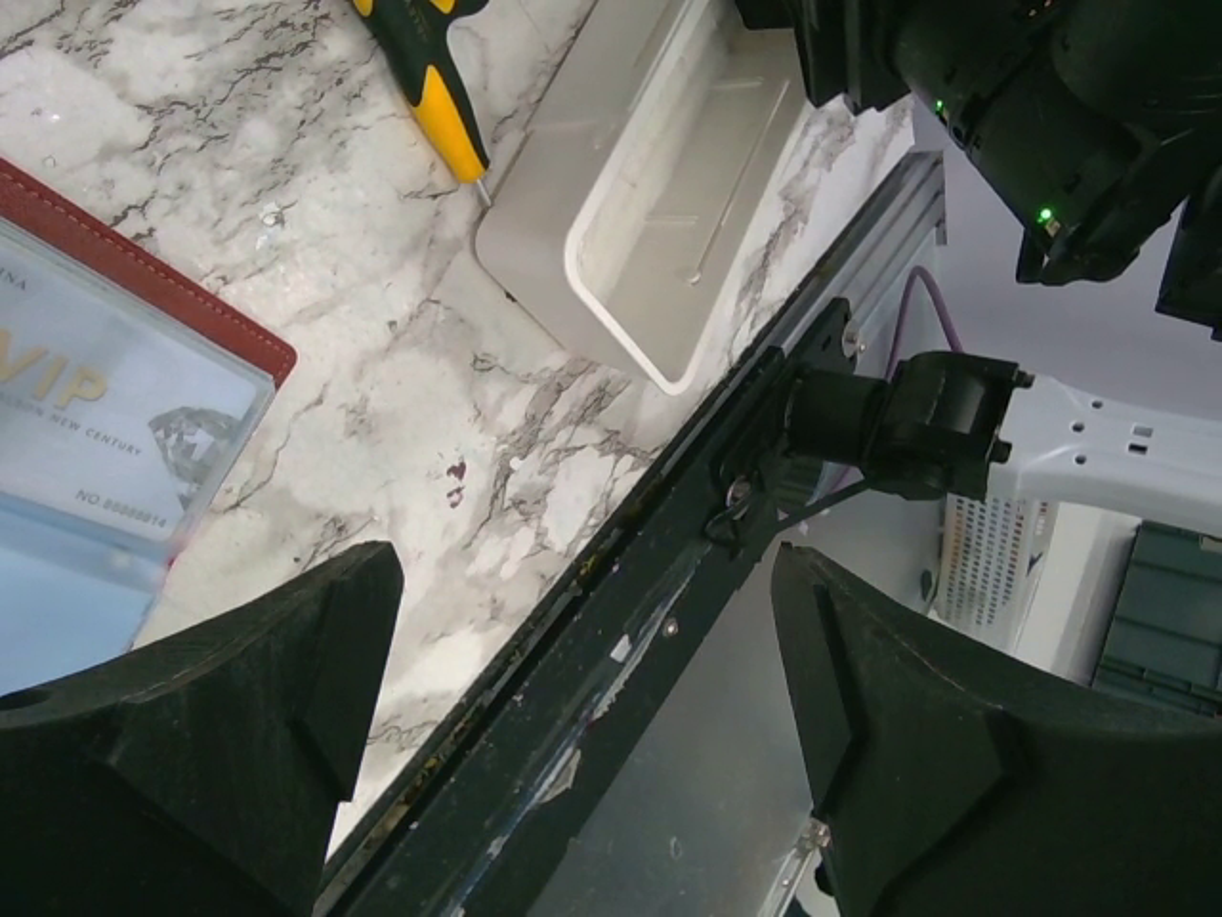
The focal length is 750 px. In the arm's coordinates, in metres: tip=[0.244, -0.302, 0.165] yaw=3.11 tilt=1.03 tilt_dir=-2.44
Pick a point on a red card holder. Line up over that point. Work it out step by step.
Red card holder: pixel (31, 205)
Where the gripper would land: (249, 456)
Error right in the picture: about -0.045 m
Error up in the picture: about 0.073 m
Picture right, in the arm's axes = (cos(yaw), sin(yaw)) = (cos(3.11), sin(3.11)) = (-1.000, 0.032)
Picture up, in the arm's axes = (-sin(yaw), cos(yaw)) = (-0.032, -1.000)
Move = error right * picture right + error up * picture up = -0.045 * (-1.000, 0.032) + 0.073 * (-0.032, -1.000) = (0.043, -0.074) m
Target = tip + move = (0.244, -0.302) + (0.043, -0.074) = (0.287, -0.376) m
Distance to move = sqrt(0.043^2 + (-0.074)^2) = 0.086 m
Lined up before moving (within 0.02 m)? 0.086 >= 0.02, so no
